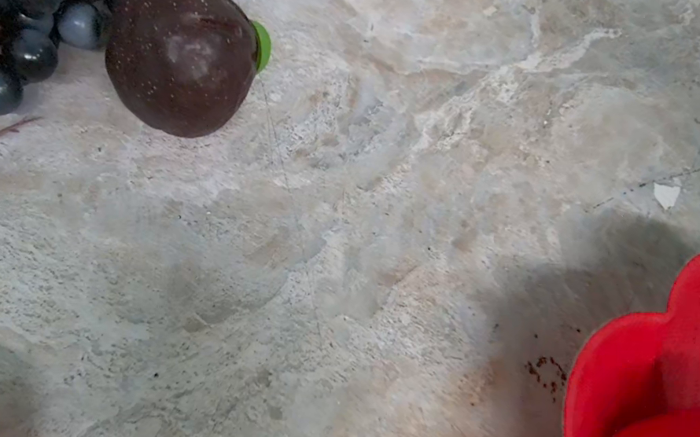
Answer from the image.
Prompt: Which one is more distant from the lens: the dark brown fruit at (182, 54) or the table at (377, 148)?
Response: Of the pair the dark brown fruit at (182, 54) and the table at (377, 148), the one farther out is the table.

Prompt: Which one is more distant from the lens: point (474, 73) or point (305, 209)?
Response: Of the pair point (474, 73) and point (305, 209), the one farther out is point (474, 73).

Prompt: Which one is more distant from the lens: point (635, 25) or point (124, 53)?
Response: Of the pair point (635, 25) and point (124, 53), the one farther out is point (635, 25).

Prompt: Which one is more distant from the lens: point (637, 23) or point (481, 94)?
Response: Of the pair point (637, 23) and point (481, 94), the one farther out is point (637, 23).

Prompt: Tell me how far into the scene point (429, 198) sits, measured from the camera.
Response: Point (429, 198) appears at a camera distance of 0.269 m.

